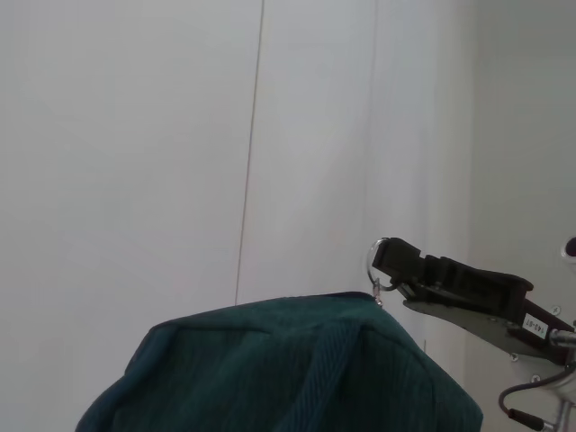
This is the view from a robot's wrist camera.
Quick one: depth of the spot at column 531, row 267? In millimeters, please. A rough figure will do. Just the number.
1560
Quick one: depth of the spot at column 319, row 166? In millimeters, please. A rough figure will do. Just the number.
888
Quick one: depth of the spot at column 350, row 269? In millimeters, please. A rough figure will do. Just the number.
985
Quick one: depth of the spot at column 200, row 244? In millimeters, please. A rough figure will do. Just the number.
651
